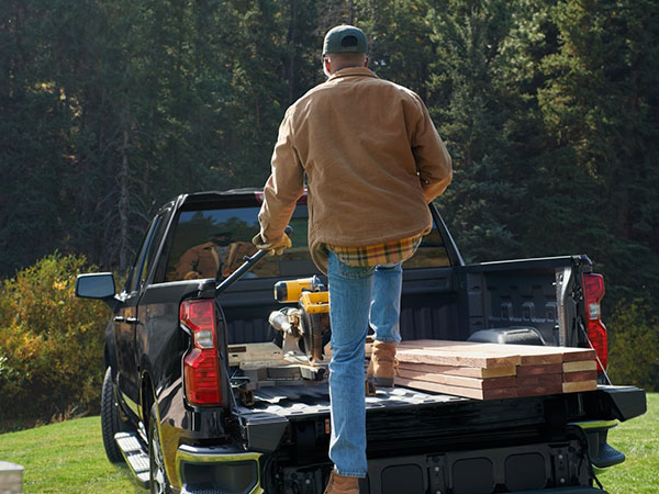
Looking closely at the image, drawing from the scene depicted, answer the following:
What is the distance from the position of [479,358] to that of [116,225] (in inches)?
1300

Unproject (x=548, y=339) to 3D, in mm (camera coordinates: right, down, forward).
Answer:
(1245, 527, 5484)

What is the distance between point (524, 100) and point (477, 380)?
3668 cm

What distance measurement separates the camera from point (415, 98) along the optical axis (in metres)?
4.29

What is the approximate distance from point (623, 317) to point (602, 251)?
9.39 ft

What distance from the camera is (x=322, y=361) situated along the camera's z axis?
5365 millimetres

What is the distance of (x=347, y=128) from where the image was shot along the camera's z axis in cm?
413

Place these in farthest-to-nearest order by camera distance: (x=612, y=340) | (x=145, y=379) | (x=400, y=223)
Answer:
(x=612, y=340) → (x=145, y=379) → (x=400, y=223)

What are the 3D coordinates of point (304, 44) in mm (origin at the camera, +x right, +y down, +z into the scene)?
(-1089, -8941, 42774)

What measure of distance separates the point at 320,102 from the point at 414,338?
248 cm

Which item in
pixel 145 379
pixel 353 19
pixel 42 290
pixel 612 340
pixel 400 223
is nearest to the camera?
pixel 400 223

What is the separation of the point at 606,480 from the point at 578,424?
3149 millimetres

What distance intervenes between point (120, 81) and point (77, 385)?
52.0ft

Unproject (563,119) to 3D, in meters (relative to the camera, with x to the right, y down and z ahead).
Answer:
(9.27, -5.06, 38.16)

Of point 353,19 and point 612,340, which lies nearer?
point 612,340

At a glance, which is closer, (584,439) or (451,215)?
(584,439)

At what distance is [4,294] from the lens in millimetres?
23570

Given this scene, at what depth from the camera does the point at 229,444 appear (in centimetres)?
439

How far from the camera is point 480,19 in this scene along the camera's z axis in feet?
126

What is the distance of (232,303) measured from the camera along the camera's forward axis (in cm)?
629

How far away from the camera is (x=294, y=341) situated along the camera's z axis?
18.7ft

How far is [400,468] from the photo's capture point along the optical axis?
4398 mm
